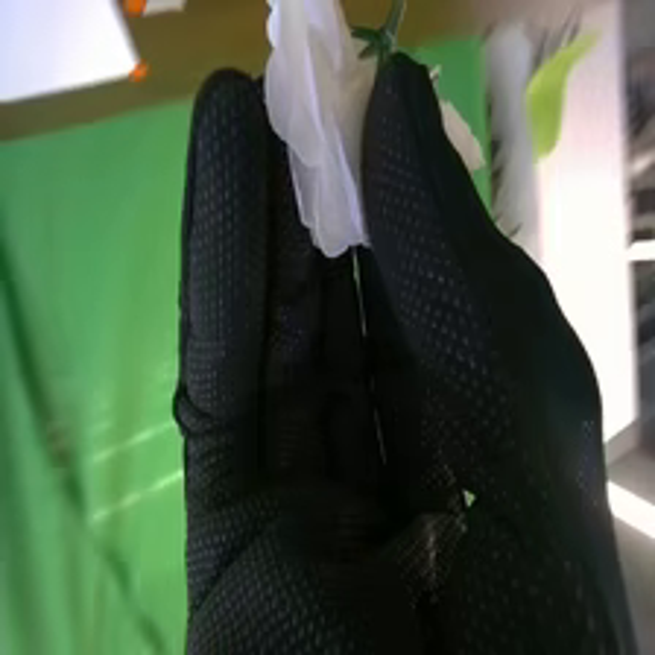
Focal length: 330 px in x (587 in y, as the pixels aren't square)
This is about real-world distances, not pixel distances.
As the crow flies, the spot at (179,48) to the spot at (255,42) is 2.5 inches.
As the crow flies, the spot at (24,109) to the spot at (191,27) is 5.6 inches.
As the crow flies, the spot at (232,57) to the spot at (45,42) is 5.2 inches.
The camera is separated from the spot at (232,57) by 11.7 inches.
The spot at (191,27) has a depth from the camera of 9.9 inches.
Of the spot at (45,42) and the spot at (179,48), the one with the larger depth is the spot at (179,48).
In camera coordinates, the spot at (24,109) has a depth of 10.4 inches.
